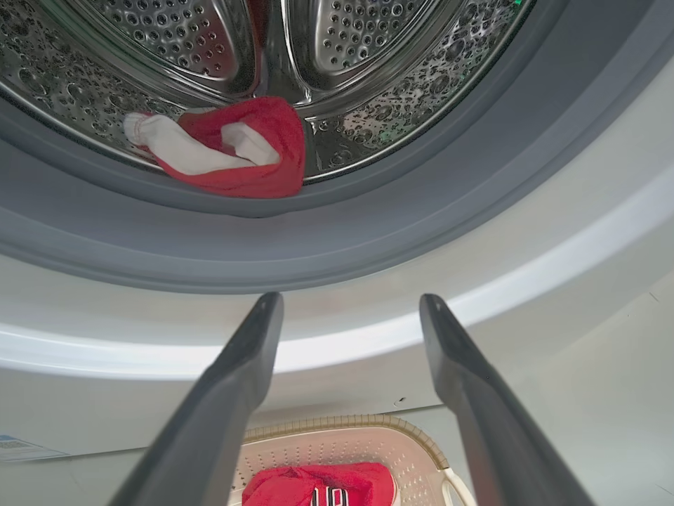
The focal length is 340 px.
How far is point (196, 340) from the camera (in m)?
0.220
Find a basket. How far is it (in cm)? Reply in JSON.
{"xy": [371, 438], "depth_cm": 32.6}
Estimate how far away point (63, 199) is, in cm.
14.7
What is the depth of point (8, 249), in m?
0.136
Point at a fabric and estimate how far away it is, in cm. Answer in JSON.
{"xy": [352, 483], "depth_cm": 33.1}
